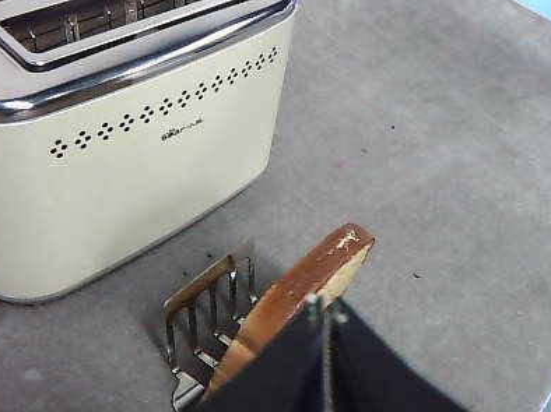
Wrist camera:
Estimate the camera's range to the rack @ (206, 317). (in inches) 17.9 in
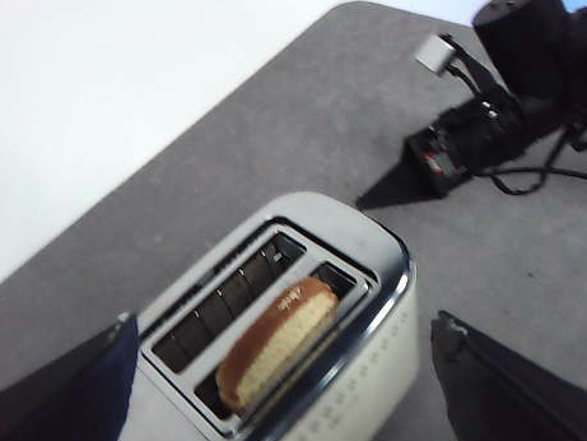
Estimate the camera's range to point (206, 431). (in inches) 15.1 in
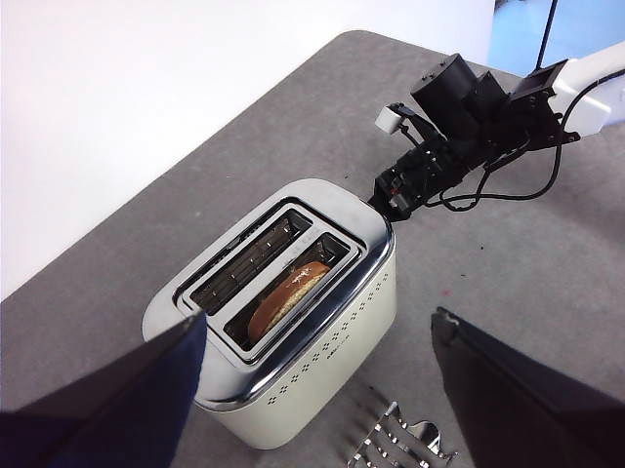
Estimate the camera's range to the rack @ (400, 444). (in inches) 19.2 in
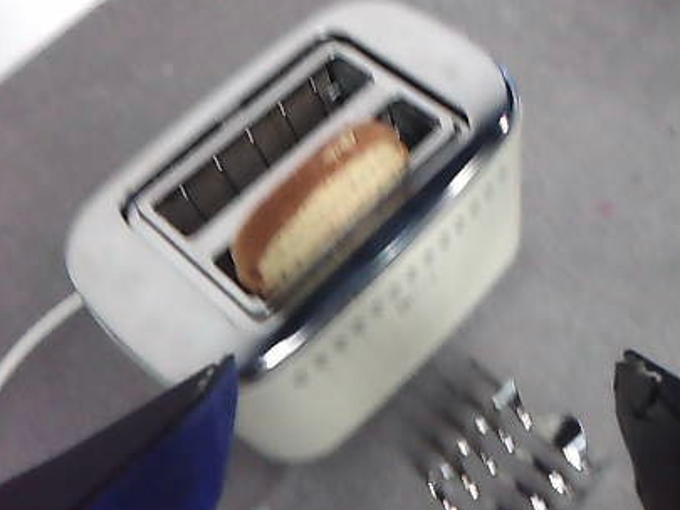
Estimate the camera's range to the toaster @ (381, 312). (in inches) 16.3 in
